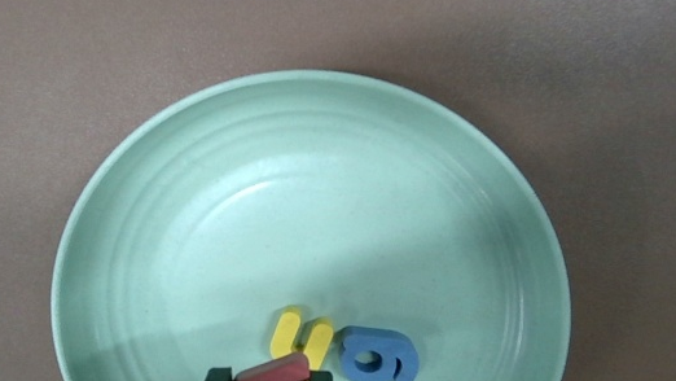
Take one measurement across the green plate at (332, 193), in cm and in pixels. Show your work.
True span ~ 18.9 cm
Opposite edges: (59, 249), (568, 283)
Span in pixels = sqrt((568 - 59)**2 + (283 - 249)**2) = 510 px
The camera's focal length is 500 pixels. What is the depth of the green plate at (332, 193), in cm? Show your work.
Distance = focal length * true span / span in pixels = 500 * 18.9 / 510 = 18.5 cm
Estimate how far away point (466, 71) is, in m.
0.194
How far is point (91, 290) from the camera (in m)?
0.207
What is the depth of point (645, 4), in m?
0.186
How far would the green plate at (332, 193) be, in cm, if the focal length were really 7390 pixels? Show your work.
Distance = focal length * true span / span in pixels = 7390 * 18.9 / 510 = 273.9 cm
